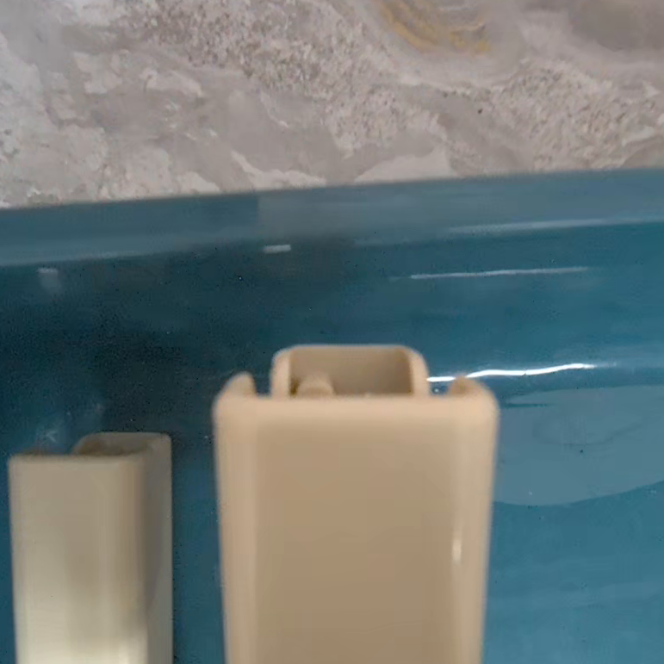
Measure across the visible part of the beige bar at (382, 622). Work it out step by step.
True size ≈ 2.8 cm
Endpoints: (226, 622), (482, 622)
Size in pixels = 482 − 226 = 256 px
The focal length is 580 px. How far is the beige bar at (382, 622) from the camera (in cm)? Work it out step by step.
Distance from the camera = focal length × true size ÷ size in pixels = 580 × 2.8 ÷ 256 = 6.3 cm
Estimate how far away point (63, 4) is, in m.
0.141
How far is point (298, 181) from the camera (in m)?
0.145
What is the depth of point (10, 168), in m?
0.143
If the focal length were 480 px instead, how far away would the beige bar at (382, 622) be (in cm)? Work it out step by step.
Distance from the camera = focal length × true size ÷ size in pixels = 480 × 2.8 ÷ 256 = 5.2 cm
